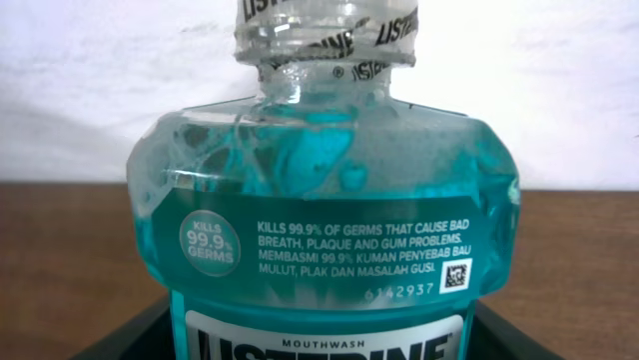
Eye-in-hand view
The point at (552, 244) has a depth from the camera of 227 mm.
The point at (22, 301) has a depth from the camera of 276 mm.
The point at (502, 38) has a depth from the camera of 181 mm.
